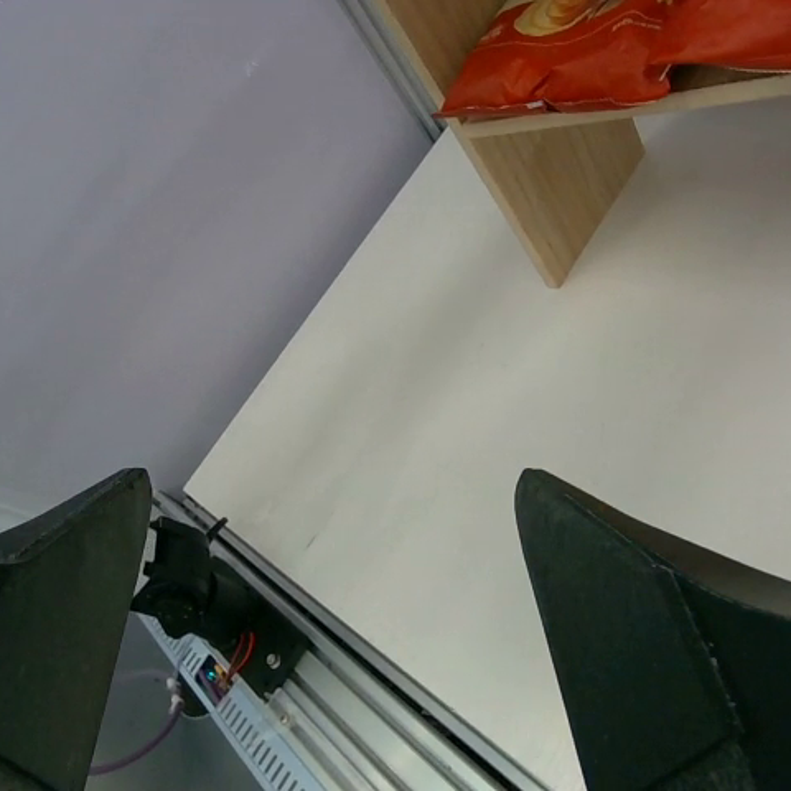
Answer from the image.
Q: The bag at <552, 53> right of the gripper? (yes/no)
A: yes
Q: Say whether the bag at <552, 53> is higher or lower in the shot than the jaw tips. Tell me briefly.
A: In the shot, the bag at <552, 53> appears higher than the jaw tips.
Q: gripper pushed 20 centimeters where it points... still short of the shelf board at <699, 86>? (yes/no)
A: yes
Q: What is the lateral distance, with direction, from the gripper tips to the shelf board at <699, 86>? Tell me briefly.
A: Something like 22.4 centimeters to the right.
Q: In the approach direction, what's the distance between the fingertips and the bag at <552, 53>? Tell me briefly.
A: Roughly 39.2 centimeters.
